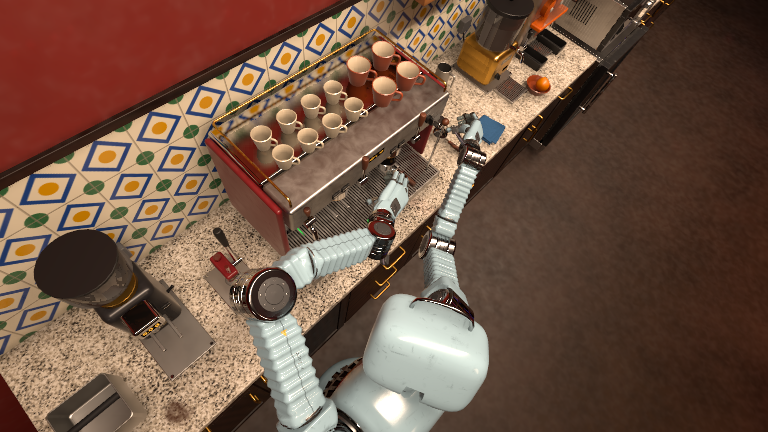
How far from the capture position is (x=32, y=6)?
0.719 metres

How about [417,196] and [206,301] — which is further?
[417,196]

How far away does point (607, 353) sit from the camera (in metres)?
2.453

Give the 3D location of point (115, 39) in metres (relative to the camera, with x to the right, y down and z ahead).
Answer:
(-0.590, -0.388, 0.864)

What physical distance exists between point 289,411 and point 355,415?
0.413 ft

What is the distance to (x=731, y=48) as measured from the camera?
163.46 inches

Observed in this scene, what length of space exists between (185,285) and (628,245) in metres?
2.861

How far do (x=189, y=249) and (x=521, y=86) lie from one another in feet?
5.924

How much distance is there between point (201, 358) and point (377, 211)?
87.3cm

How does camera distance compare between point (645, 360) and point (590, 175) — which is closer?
point (645, 360)

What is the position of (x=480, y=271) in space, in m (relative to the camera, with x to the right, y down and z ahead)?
(0.637, 0.366, 2.595)

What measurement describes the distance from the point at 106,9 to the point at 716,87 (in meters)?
4.911

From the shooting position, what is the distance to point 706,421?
7.682 feet

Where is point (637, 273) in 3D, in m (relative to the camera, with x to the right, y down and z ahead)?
(1.769, 0.401, 2.745)

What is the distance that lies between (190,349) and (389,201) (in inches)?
35.45

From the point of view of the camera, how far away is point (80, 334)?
1.313m

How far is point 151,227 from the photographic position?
4.488 feet

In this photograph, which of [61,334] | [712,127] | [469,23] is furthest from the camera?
[712,127]

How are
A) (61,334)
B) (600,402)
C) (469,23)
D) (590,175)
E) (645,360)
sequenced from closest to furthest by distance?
(61,334) < (469,23) < (600,402) < (645,360) < (590,175)

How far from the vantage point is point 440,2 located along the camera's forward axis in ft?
5.855

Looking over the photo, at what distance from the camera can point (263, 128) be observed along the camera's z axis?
1.169 m

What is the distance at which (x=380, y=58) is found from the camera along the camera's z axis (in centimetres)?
135.0

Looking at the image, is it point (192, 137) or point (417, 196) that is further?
point (417, 196)
